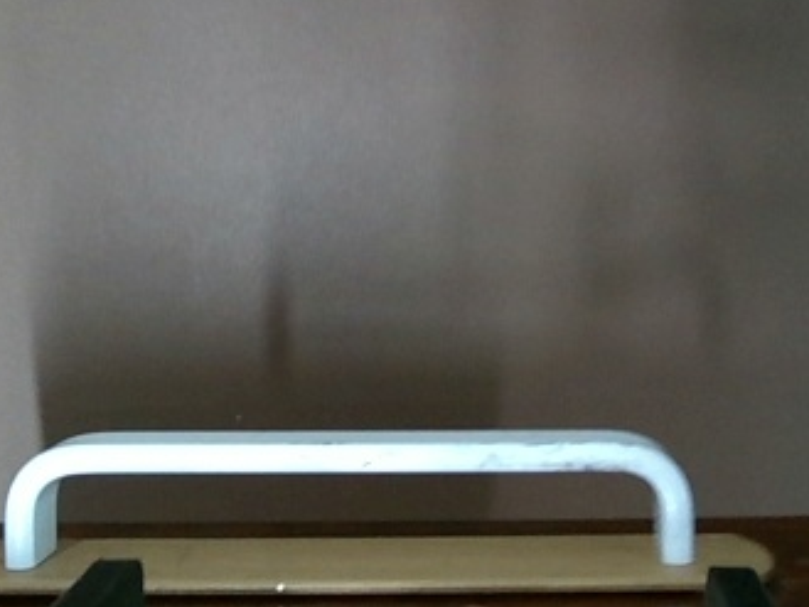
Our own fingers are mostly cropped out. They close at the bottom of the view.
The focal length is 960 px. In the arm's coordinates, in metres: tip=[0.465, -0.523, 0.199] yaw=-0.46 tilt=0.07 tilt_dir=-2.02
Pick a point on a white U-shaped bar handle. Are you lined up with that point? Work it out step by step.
White U-shaped bar handle: at (104, 453)
Going straight down, the gripper lands at: (446, 430)
Error right in the image ≈ -0.086 m
Error up in the image ≈ -0.004 m
Image right, in the arm's axes = (cos(yaw), sin(yaw)) = (cos(-0.46), sin(-0.46)) = (0.896, -0.444)
Image up, in the arm's axes = (-sin(yaw), cos(yaw)) = (0.444, 0.896)
Move = error right × image right + error up × image up = -0.086 × (0.896, -0.444) + (-0.004) × (0.444, 0.896) = (-0.079, 0.035) m
New position = tip + move = (0.465, -0.523) + (-0.079, 0.035) = (0.386, -0.488) m
Length of the move = √((-0.079)² + 0.035²) = 0.086 m
Lined up (within 0.02 m)? 0.086 ≥ 0.02, so no
